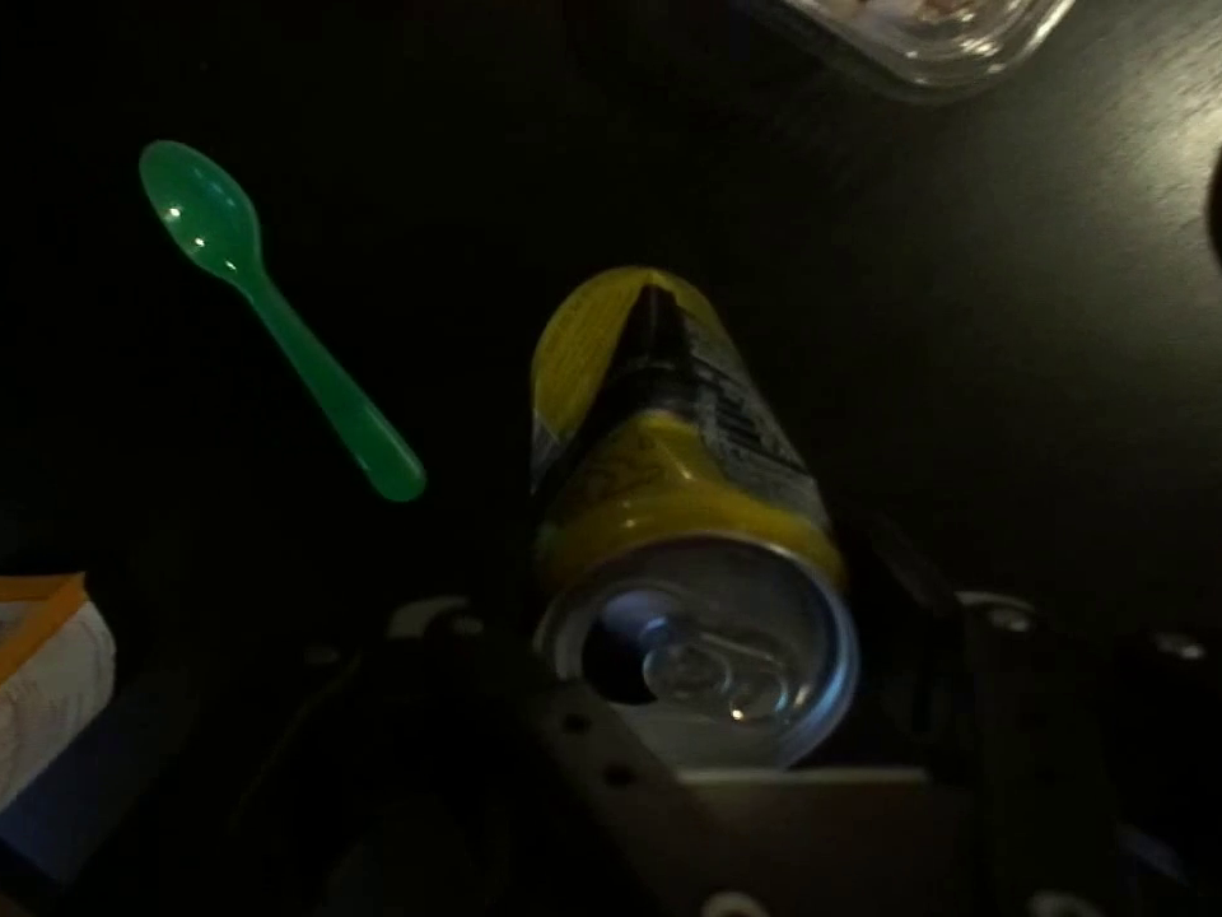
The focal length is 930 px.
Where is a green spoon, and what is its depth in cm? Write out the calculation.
Position in the image: (203, 205)
Edges: (154, 142), (418, 495)
Apparent size = sqrt((418 - 154)**2 + (495 - 142)**2) = 441 px
Real size ~ 16.3 cm
Depth = focal length * real size / apparent size = 930 * 16.3 / 441 = 34.4 cm
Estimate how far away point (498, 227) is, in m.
0.338
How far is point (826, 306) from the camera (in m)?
0.335
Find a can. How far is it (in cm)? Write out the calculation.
Position in the image: (689, 564)
Edges: (538, 522), (826, 514)
Apparent size = sqrt((826 - 538)**2 + (522 - 514)**2) = 288 px
Real size ~ 4.8 cm
Depth = focal length * real size / apparent size = 930 * 4.8 / 288 = 15.5 cm
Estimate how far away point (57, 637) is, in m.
0.373
